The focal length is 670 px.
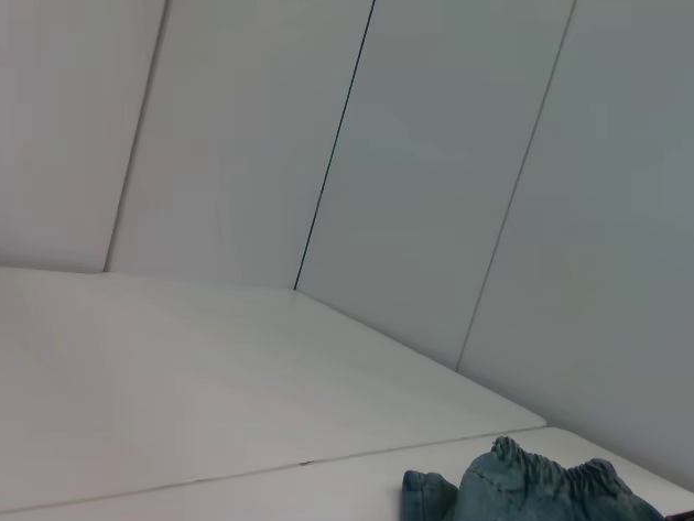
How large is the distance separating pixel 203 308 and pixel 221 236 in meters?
0.190

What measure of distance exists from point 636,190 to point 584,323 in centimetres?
19.8

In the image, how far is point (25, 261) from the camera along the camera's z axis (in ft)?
3.175

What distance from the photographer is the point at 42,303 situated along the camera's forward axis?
0.843m

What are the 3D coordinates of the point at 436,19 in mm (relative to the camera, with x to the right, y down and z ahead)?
(152, -410, 1153)

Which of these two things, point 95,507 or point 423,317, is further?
point 423,317

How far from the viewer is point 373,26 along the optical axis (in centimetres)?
123.8

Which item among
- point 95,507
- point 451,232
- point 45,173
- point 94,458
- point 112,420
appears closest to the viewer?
point 95,507

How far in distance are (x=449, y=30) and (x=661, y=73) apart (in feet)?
1.175

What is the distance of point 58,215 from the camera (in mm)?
977

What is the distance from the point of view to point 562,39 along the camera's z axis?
3.321 ft

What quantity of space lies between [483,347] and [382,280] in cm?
23.0

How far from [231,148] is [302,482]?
27.51 inches

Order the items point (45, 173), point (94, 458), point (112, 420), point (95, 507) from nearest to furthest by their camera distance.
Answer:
1. point (95, 507)
2. point (94, 458)
3. point (112, 420)
4. point (45, 173)

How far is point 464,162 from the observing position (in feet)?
3.640

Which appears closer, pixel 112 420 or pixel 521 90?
pixel 112 420

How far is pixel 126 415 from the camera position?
0.596 m

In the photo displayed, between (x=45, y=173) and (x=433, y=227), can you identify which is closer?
(x=45, y=173)

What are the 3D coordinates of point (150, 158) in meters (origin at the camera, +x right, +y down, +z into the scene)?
(-0.304, -0.159, 1.042)

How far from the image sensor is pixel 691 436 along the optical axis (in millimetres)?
862

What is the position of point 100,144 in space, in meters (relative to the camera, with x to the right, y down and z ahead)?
(-0.358, -0.169, 0.983)

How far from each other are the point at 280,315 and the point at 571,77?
1.916 ft

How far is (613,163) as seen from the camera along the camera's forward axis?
0.952 meters
